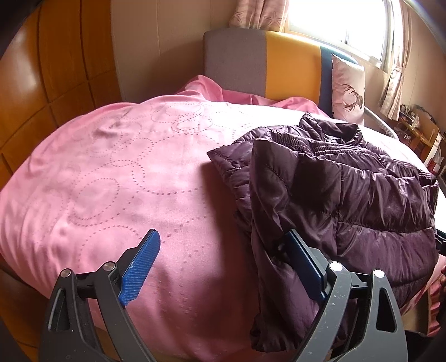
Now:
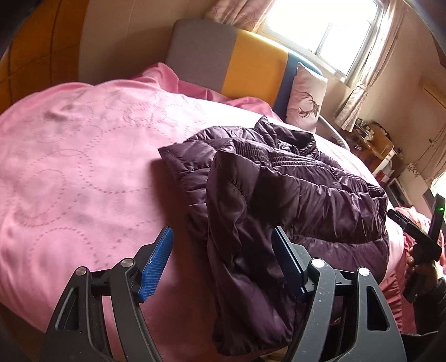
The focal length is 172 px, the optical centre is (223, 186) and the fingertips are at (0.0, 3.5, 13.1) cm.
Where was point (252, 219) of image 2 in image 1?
[294, 206]
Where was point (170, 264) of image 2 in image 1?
[216, 257]
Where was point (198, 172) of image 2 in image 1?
[245, 168]
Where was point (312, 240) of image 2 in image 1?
[358, 228]
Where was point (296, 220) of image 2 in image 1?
[340, 207]
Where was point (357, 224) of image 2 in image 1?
[405, 210]
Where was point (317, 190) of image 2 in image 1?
[361, 175]
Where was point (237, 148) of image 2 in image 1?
[276, 139]
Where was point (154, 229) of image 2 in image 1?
[203, 224]
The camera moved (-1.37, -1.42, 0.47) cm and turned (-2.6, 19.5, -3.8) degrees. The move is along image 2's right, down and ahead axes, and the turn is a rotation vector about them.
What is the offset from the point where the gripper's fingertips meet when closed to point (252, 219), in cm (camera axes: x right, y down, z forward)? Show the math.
In image 1: (294, 206)
Lens distortion: too large to triangulate
Depth by eye ≈ 12.7 cm
Right of the camera = (x − centre x) × depth ÷ focal length = (252 − 223) × 12.7 ÷ 172 = 2.1 cm
Down from the camera = (y − centre y) × depth ÷ focal length = (219 − 186) × 12.7 ÷ 172 = 2.4 cm
Offset = (right, down, depth) − fingertips = (2.1, 2.4, 12.7) − (0.0, 3.5, 13.1) = (2.1, -1.1, -0.4) cm
Would closing now pinch that exact spot? maybe
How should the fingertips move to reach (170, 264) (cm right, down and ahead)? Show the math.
In image 1: (216, 257)
Lens distortion: too large to triangulate
Depth by eye ≈ 15.1 cm
Right of the camera ≈ -5.1 cm
Down from the camera ≈ 7.7 cm
Offset = (right, down, depth) − fingertips = (-5.1, 7.7, 15.1) − (0.0, 3.5, 13.1) = (-5.1, 4.2, 2.0) cm
Would closing now pinch that exact spot? no
